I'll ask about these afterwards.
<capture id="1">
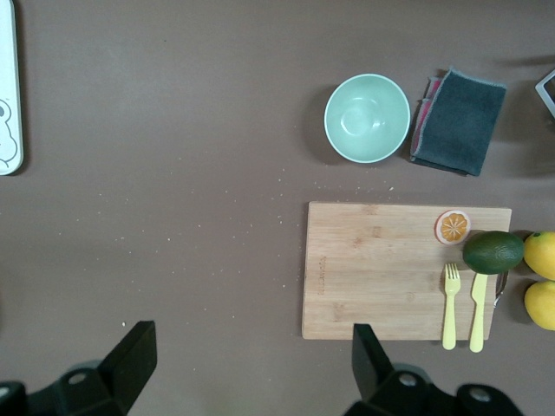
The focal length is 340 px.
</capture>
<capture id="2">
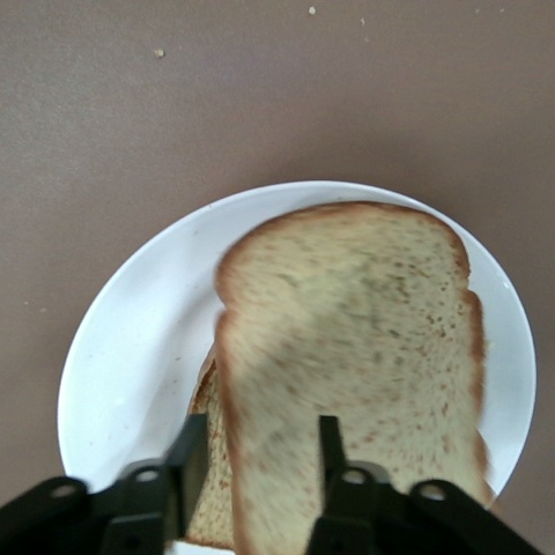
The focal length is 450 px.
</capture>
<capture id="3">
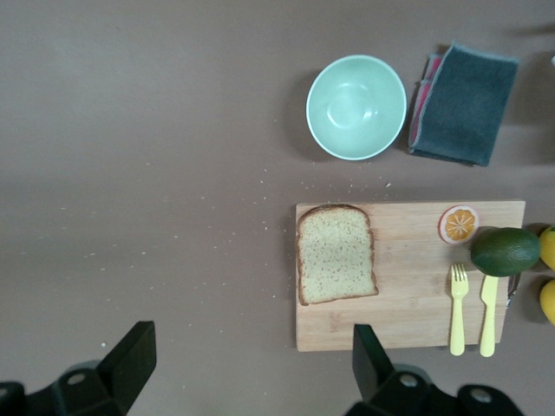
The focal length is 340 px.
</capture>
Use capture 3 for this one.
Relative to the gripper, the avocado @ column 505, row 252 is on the right.
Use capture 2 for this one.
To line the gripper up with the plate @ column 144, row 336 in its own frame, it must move 1.2 in up.
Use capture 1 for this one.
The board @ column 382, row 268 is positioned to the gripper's right.
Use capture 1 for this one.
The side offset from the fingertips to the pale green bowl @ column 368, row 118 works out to 5.7 in to the right.
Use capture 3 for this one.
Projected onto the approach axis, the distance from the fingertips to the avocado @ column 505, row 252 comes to 10.3 in.
